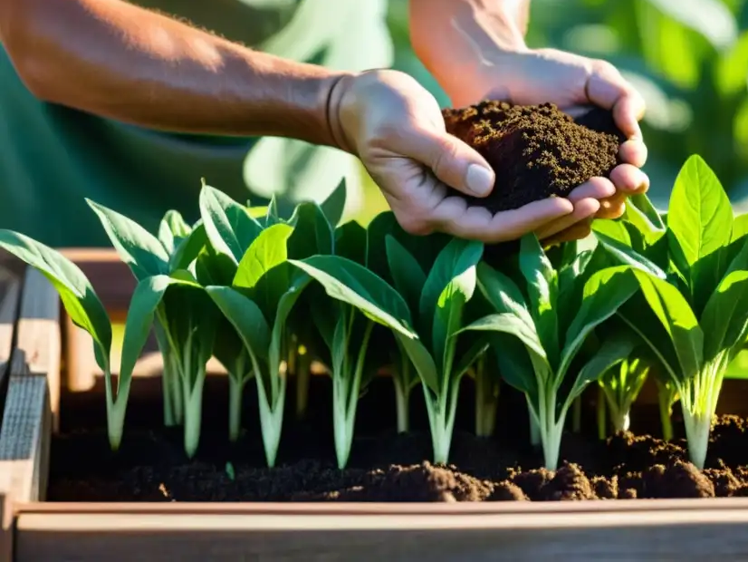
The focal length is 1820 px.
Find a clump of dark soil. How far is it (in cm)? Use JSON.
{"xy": [536, 149], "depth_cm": 110.9}
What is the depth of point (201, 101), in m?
1.29
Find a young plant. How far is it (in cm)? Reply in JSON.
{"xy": [691, 295], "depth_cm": 109.0}
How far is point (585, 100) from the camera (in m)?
1.22
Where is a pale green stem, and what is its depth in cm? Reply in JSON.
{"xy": [347, 398], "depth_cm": 110.9}
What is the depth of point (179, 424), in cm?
113.2
